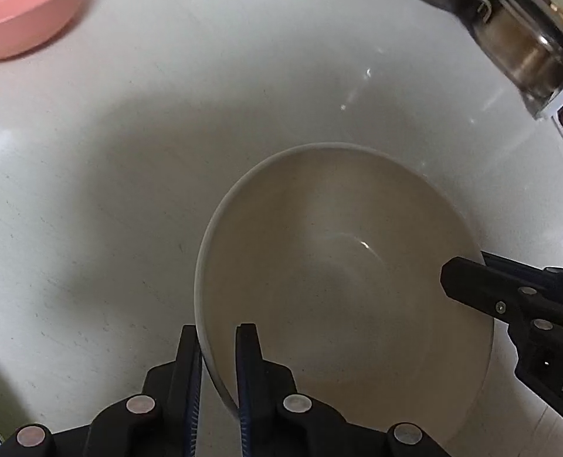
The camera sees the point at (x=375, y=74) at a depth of 0.261 meters.
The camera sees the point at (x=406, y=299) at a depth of 0.160 meters.
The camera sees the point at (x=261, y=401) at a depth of 0.076 meters.
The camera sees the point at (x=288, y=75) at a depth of 0.232 meters.
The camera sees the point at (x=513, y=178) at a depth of 0.267 meters.
